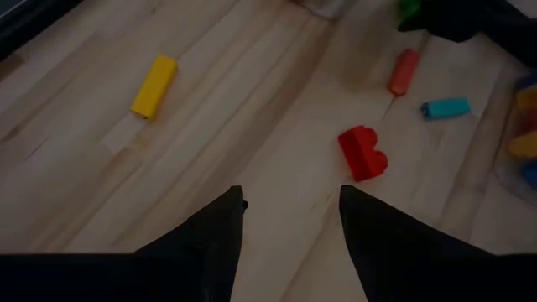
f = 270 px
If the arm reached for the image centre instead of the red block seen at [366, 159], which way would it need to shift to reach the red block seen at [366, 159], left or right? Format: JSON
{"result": "right"}
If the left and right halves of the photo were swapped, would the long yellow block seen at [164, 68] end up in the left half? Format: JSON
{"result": "no"}
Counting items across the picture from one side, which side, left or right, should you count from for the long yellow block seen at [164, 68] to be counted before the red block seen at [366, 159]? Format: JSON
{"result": "left"}
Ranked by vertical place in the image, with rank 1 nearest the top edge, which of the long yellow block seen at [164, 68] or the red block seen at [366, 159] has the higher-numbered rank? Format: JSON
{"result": "the red block"}
